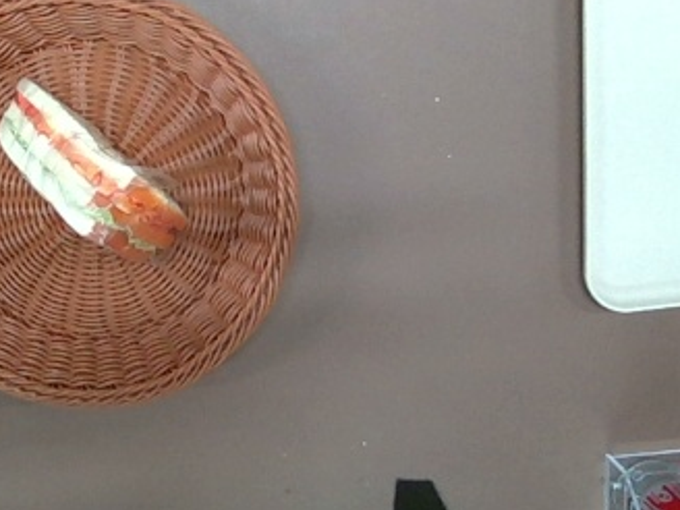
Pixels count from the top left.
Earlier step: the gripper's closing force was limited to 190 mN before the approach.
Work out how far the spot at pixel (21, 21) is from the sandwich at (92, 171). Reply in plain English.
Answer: Roughly 0.129 m in a straight line.
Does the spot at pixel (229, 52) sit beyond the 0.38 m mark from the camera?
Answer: yes
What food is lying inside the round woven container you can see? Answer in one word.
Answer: Sandwich
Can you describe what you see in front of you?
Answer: A round, brown woven basket holding a wrapped sandwich sits on a plain grey-brown surface at the left. A pale, flat item with rounded corners, like a tray, is at the upper right. Part of a clear container with something red in it shows at the lower right, and a small black object pokes in at the bottom edge.
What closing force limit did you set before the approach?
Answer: 190 mN
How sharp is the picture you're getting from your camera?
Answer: Slightly soft and grainy
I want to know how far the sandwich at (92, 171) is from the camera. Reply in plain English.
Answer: 0.463 m from the camera.
